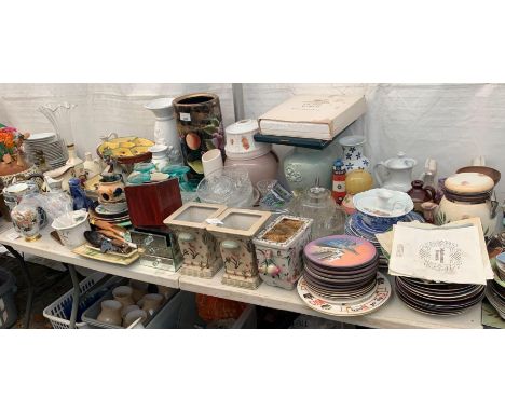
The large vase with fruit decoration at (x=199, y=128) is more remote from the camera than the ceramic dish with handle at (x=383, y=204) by 0.5 meters.
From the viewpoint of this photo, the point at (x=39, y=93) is 4.0 meters away.
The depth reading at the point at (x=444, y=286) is 2.5 meters.
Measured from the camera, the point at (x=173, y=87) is 3.5 meters away.
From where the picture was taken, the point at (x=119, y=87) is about 3.7 meters away.
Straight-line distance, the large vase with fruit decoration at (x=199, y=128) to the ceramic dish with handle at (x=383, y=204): 1.0 meters.
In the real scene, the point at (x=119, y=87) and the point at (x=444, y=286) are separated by 2.1 meters, point to point.
